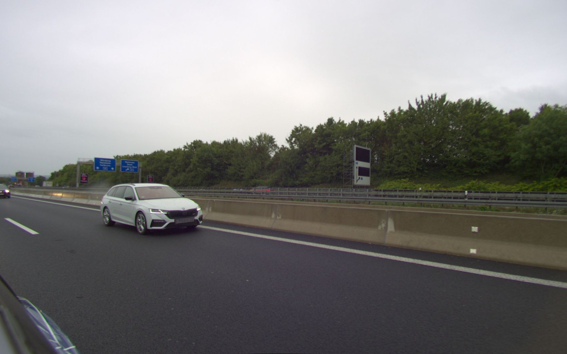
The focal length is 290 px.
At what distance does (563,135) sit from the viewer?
97.7 ft

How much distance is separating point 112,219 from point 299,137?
52.9 m

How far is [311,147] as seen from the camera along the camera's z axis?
57751 millimetres

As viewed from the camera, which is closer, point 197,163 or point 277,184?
point 277,184

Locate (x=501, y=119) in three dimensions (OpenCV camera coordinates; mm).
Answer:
(28047, -6921, 37162)

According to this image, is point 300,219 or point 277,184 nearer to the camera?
point 300,219

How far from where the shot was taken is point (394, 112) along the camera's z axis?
4663cm

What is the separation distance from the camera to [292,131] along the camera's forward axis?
200ft

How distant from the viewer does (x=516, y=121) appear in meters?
42.7

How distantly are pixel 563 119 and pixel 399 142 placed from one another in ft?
62.4

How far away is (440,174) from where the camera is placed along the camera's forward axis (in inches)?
1640

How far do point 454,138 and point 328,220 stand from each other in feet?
126

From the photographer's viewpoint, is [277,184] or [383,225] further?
[277,184]

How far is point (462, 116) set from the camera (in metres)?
41.3

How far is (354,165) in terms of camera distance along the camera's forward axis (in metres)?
47.9

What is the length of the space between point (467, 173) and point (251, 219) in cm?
4038

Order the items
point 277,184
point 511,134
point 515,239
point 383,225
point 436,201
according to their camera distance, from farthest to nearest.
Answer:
1. point 277,184
2. point 511,134
3. point 436,201
4. point 383,225
5. point 515,239

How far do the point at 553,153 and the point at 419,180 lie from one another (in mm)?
14892

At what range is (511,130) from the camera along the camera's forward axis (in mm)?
37859

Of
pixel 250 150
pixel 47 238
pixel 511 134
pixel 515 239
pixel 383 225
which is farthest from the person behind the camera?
pixel 250 150

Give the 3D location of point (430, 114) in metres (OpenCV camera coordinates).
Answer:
(21.39, -8.45, 41.61)

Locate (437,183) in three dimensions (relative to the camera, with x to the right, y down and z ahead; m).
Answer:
(21.97, 1.05, 40.87)

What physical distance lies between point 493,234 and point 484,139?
1540 inches
